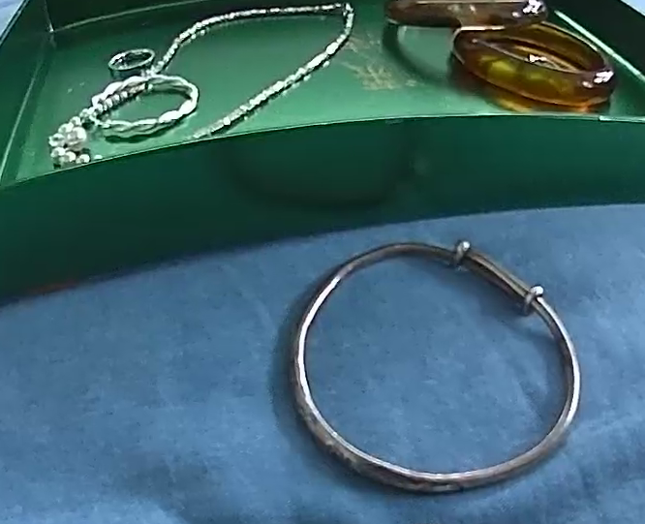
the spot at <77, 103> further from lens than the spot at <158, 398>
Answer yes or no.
Yes
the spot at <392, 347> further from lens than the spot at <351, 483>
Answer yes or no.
Yes
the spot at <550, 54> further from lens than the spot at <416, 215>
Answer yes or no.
Yes
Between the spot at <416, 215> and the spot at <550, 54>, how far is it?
Roughly 5.8in.
